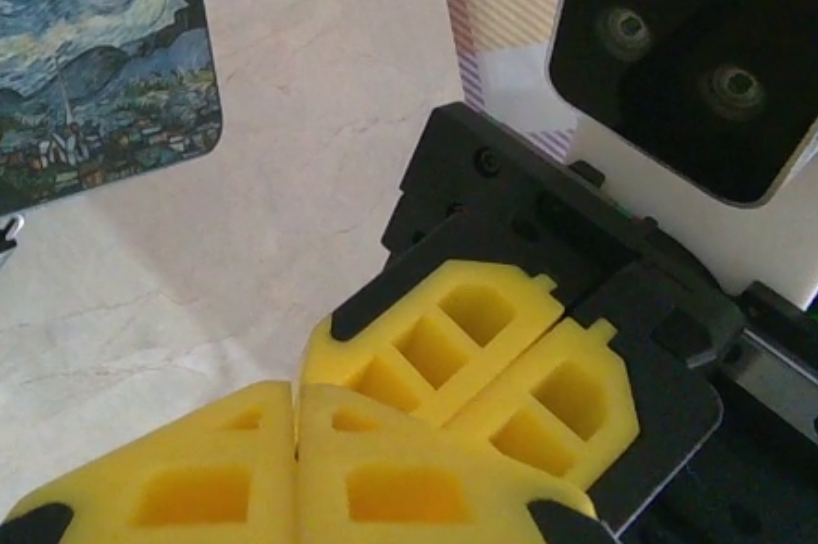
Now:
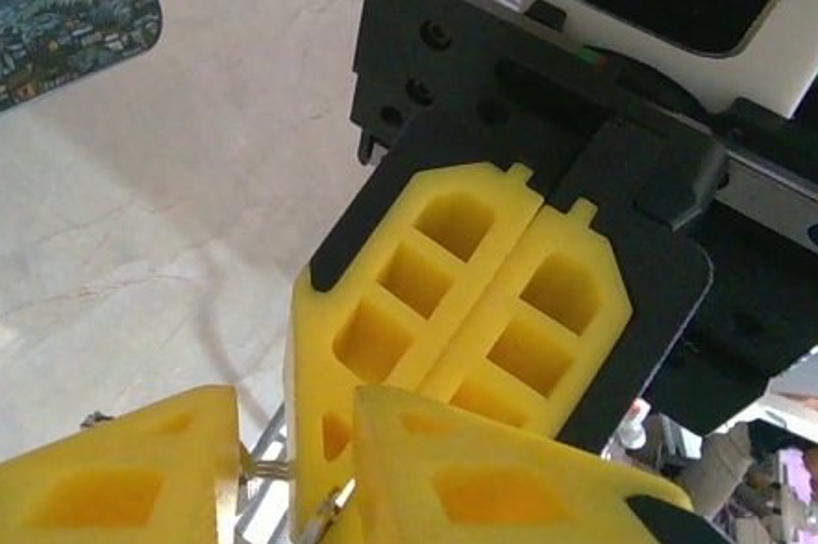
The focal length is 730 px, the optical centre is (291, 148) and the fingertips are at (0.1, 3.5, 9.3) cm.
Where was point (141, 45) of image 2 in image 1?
[200, 149]
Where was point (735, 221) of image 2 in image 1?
[741, 402]
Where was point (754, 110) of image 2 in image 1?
[770, 294]
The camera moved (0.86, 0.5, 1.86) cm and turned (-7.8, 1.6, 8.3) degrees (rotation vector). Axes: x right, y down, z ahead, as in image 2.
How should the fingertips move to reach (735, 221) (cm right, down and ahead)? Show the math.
In image 1: (741, 402)
Lens distortion: too large to triangulate
Depth by eye ≈ 13.5 cm
Right of the camera = (x − centre x) × depth / focal length = (735 − 291) × 13.5 / 730 = 8.2 cm
Down from the camera = (y − centre y) × depth / focal length = (221 − 148) × 13.5 / 730 = 1.4 cm
From the fingertips = (right, down, depth) − fingertips = (8.2, 1.4, 13.5) − (0.1, 3.5, 9.3) = (8.1, -2.1, 4.2) cm
Would closing now pinch that exact spot? no
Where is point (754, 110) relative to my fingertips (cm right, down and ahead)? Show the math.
In image 1: (770, 294)
Lens distortion: too large to triangulate
Depth by eye ≈ 12.6 cm
Right of the camera = (x − centre x) × depth / focal length = (754 − 291) × 12.6 / 730 = 8.0 cm
Down from the camera = (y − centre y) × depth / focal length = (110 − 148) × 12.6 / 730 = -0.7 cm
From the fingertips = (right, down, depth) − fingertips = (8.0, -0.7, 12.6) − (0.1, 3.5, 9.3) = (7.9, -4.2, 3.3) cm
Would closing now pinch that exact spot? no
